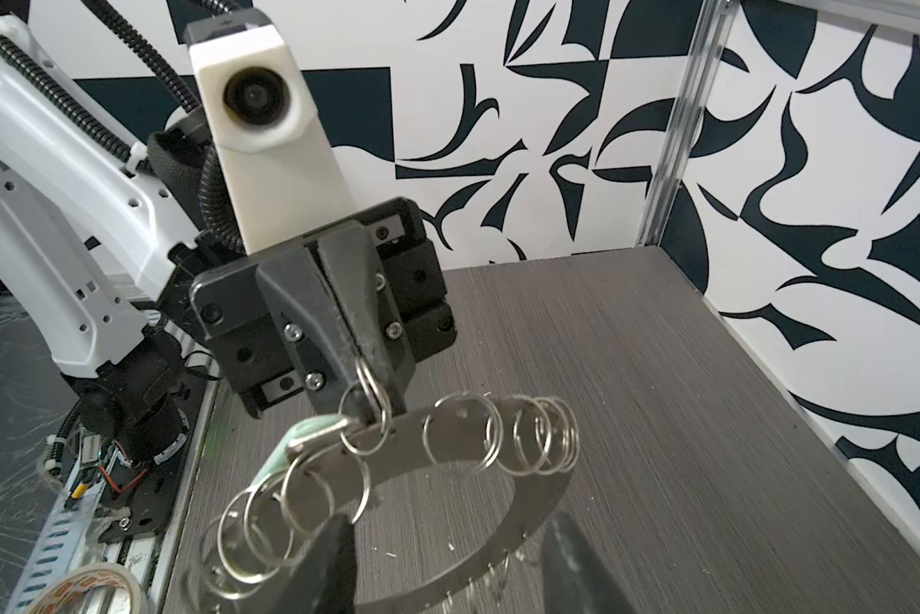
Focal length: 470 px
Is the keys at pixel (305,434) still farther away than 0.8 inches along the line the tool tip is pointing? Yes.
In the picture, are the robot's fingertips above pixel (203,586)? Yes.
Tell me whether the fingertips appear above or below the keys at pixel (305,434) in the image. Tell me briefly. The fingertips appear below the keys at pixel (305,434) in the image.
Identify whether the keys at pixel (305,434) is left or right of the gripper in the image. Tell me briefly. Relative to the end effector, the keys at pixel (305,434) falls on the left.
